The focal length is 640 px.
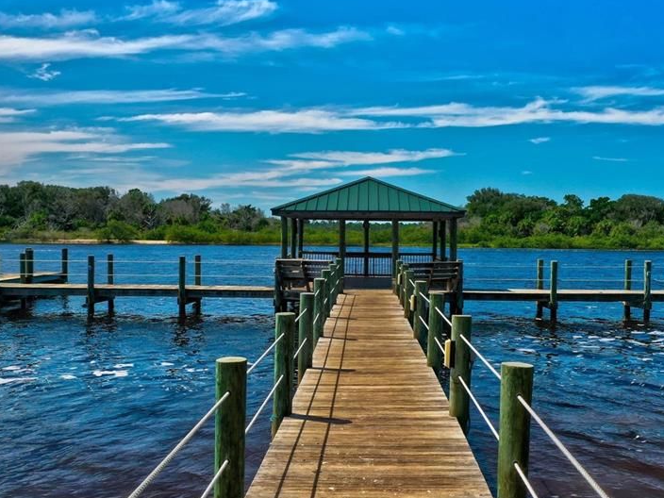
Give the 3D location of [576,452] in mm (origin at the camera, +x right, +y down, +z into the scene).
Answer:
(3522, 2928, 8884)

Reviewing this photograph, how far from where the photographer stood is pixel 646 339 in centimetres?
1890

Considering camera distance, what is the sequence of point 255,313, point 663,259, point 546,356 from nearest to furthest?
point 546,356, point 255,313, point 663,259

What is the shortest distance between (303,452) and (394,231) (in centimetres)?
1591

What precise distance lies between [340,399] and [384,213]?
1379 cm

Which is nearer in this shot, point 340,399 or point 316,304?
point 340,399

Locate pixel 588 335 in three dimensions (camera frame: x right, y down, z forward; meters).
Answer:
(8.09, 2.73, 19.58)

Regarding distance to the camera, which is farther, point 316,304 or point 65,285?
point 65,285

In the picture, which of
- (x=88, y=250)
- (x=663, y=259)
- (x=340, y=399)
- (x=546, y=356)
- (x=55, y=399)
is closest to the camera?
(x=340, y=399)

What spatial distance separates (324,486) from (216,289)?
58.7 ft

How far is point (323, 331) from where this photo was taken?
12.2 m

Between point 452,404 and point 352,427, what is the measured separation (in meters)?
1.12

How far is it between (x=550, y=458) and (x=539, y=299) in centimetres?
1351

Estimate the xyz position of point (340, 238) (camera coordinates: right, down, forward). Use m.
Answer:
(0.28, -0.35, 20.92)

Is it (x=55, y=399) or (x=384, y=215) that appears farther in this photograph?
(x=384, y=215)

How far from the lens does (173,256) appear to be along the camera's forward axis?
71.1 meters

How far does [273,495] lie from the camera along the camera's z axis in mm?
4662

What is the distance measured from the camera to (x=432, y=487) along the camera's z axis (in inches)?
188

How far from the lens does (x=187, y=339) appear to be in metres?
19.7

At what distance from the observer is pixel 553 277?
21020 mm

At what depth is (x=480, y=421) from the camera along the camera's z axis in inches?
419

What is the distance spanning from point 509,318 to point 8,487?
19.4 metres

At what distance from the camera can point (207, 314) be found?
25.5 m
